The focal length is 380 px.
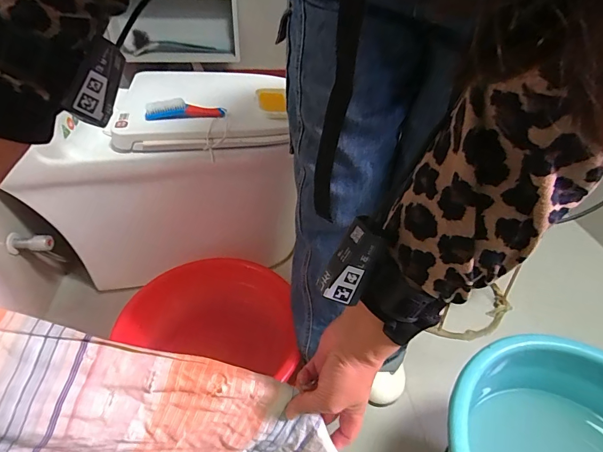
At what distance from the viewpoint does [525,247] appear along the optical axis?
0.251m

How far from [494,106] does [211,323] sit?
75.7 centimetres

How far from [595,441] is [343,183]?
520 millimetres

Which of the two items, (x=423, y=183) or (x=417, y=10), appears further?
(x=417, y=10)

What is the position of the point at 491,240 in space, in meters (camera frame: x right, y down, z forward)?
(0.125, 0.009, 0.249)

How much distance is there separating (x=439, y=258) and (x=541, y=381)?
0.461 meters

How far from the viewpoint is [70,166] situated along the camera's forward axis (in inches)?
27.97

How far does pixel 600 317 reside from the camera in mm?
1275

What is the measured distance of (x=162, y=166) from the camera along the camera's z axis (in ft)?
2.509

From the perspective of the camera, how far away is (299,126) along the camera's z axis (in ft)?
1.677

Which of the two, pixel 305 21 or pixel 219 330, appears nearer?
pixel 305 21

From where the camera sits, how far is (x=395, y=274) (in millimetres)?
302

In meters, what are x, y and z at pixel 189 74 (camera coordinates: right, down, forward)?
(-0.280, -0.378, 0.950)

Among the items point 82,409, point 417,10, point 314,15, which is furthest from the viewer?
point 314,15

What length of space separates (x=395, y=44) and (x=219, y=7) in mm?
1211

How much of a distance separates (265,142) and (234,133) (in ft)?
0.205

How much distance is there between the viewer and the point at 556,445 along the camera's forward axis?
567 mm

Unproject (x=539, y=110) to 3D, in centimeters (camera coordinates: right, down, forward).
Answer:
(12.5, -6.1, 19.9)

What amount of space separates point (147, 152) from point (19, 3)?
468 millimetres

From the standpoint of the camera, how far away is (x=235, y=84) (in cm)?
100.1

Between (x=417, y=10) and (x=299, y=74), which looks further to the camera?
(x=299, y=74)

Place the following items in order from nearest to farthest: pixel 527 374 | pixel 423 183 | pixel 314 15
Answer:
pixel 423 183 < pixel 314 15 < pixel 527 374

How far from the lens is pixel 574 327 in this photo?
4.401 ft
